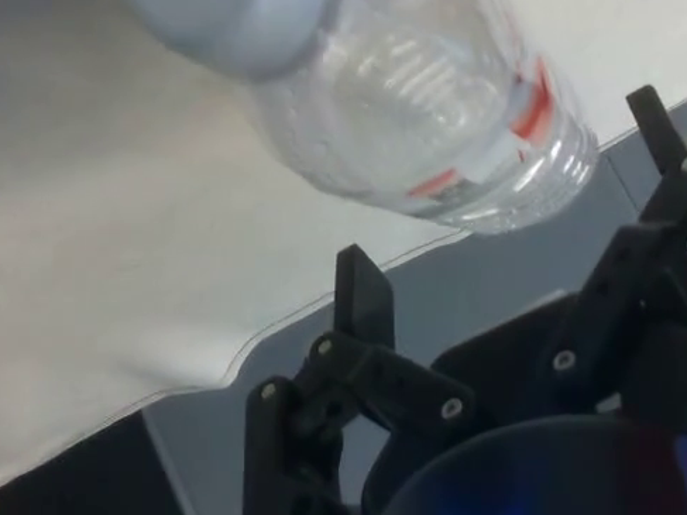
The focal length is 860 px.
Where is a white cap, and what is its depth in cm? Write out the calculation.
Pixel: (241, 11)
Edges: (140, 15), (323, 15)
Span in pixels = 323 - 140 = 183 px
Real span ≈ 3.2 cm
Distance = focal length · real span / span in pixels = 860 · 3.2 / 183 = 15.0 cm
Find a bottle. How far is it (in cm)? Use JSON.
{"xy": [392, 78], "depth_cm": 17.4}
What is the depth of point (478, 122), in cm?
19.6
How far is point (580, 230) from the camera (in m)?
1.124
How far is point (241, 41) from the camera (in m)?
0.146
